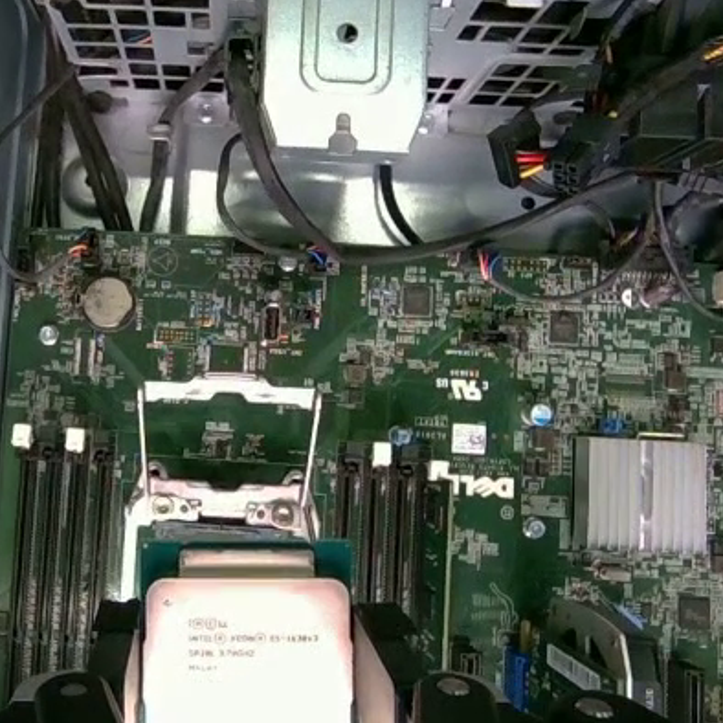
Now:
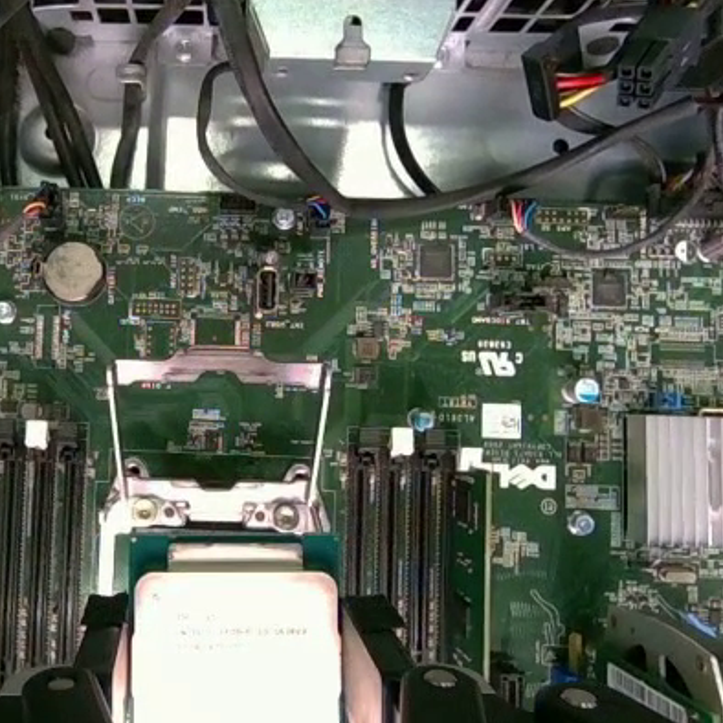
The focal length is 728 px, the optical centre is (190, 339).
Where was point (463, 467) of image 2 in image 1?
[433, 476]
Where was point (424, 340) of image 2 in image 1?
[405, 368]
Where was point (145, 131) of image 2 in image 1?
[171, 180]
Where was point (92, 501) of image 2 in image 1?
[119, 498]
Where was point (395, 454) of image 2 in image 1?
[376, 464]
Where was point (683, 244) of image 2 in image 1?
[628, 292]
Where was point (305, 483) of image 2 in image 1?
[299, 487]
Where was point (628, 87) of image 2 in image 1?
[560, 177]
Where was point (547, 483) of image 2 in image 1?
[506, 492]
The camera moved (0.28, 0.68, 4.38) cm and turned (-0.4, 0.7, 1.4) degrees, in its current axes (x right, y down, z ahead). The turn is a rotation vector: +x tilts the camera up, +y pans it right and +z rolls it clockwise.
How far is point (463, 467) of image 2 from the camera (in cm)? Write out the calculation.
Same point in image 1: (433, 476)
Lens distortion: small
Corrected for the turn = (433, 476) rotated by (0.4, -0.7, -1.4) degrees = (426, 464)
Parallax in x = 426 − 463 = -37 px
Pixels from centre = 426 − 190 = 236 px
Depth = (focal length × move right − pixels from centre × move ahead) / parallax = (728 × 0.28 − 236 × 4.38) / (-37) = (203.84 − 1033.68) / (-37) = -829.84 / (-37) = 22.4 cm
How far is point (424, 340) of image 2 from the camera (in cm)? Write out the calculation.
Same point in image 1: (405, 368)
Lens distortion: small
Corrected for the turn = (405, 368) rotated by (0.4, -0.7, -1.4) degrees = (396, 358)
Parallax in x = 396 − 424 = -28 px
Pixels from centre = 396 − 190 = 206 px
Depth = (focal length × move right − pixels from centre × move ahead) / parallax = (728 × 0.28 − 206 × 4.38) / (-28) = (203.84 − 902.28) / (-28) = -698.44 / (-28) = 24.9 cm
